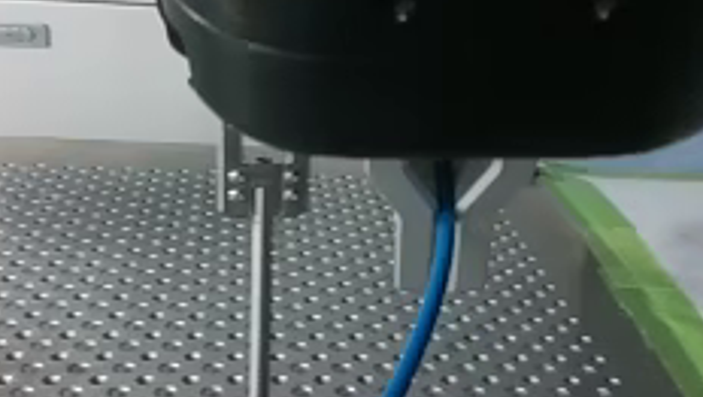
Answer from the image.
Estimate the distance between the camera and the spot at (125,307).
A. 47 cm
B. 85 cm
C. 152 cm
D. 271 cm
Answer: A
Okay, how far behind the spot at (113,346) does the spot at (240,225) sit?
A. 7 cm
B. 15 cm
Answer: B
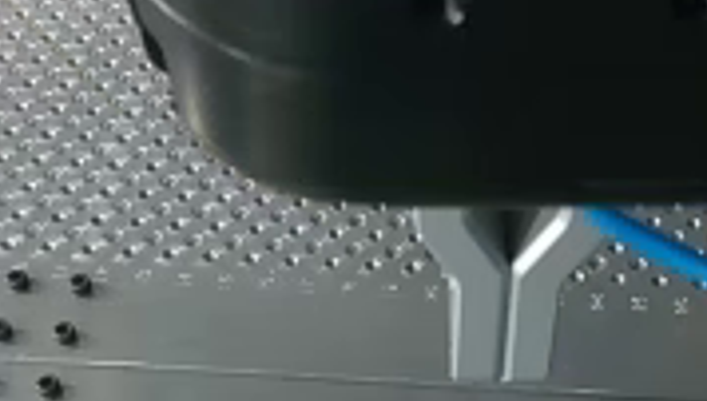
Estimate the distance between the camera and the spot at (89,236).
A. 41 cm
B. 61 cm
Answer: B
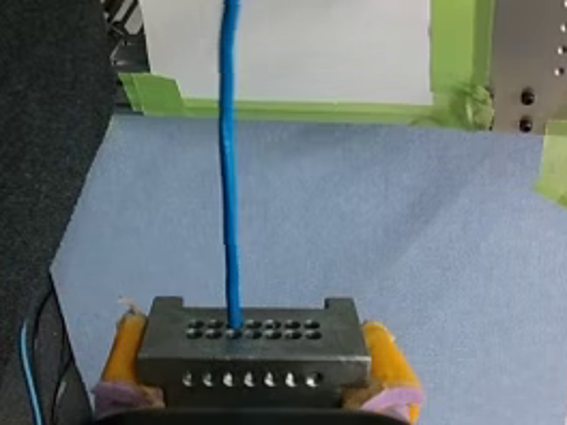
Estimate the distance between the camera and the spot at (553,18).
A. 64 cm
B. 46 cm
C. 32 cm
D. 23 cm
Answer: B
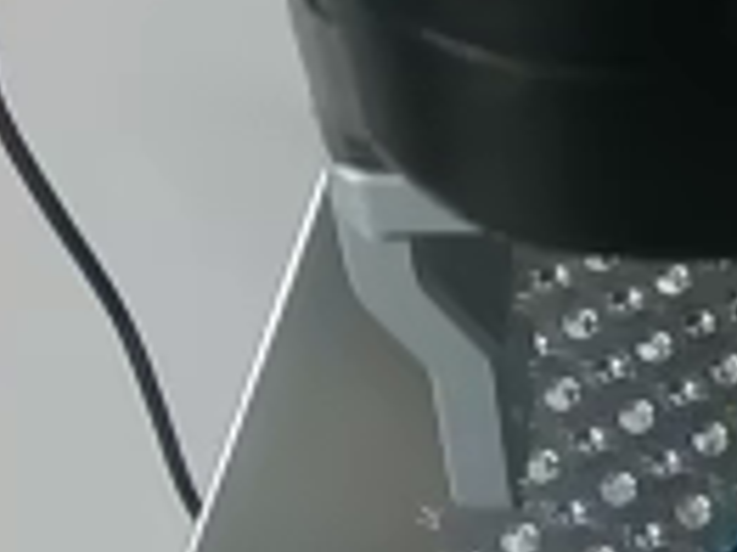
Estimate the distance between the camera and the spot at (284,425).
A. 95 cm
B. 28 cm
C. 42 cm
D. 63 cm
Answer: C
